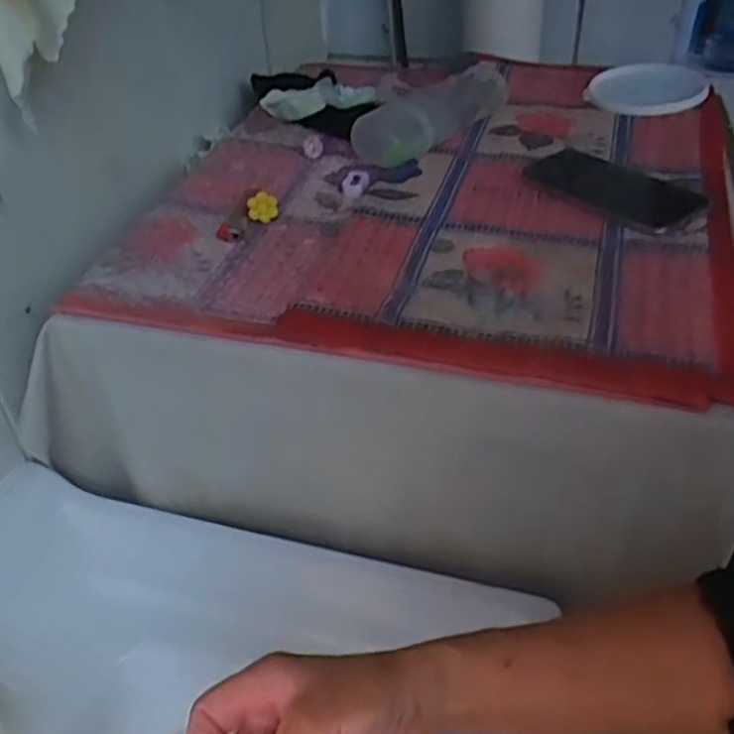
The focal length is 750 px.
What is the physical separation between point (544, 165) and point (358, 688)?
541mm

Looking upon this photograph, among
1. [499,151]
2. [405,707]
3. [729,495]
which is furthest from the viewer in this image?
[499,151]

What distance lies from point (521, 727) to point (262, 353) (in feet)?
0.987

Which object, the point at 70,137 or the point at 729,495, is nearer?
the point at 729,495

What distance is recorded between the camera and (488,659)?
372 mm

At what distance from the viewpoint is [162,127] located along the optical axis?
846 mm

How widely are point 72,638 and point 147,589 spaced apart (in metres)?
0.070

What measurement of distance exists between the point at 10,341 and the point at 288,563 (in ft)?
1.011

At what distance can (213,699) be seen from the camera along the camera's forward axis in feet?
1.234

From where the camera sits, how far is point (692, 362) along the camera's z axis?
493 millimetres

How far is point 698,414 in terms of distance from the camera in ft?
1.524

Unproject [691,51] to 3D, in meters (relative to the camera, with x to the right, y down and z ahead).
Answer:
(0.431, -0.419, 0.991)

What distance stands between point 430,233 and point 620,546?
294mm

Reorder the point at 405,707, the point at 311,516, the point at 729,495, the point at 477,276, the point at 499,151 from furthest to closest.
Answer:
1. the point at 499,151
2. the point at 311,516
3. the point at 477,276
4. the point at 729,495
5. the point at 405,707

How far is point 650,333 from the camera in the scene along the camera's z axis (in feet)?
1.670

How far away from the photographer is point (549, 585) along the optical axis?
0.561 m

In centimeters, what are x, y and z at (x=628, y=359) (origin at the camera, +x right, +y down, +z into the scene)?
(17.3, -0.5, 49.4)

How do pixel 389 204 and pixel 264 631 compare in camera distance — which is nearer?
pixel 264 631

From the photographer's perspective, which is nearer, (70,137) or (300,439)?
(300,439)

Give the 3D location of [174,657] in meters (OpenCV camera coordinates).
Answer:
(-0.157, 0.236, 0.606)

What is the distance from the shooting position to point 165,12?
833 millimetres

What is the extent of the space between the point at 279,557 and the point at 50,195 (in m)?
0.370

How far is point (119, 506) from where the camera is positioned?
2.206ft
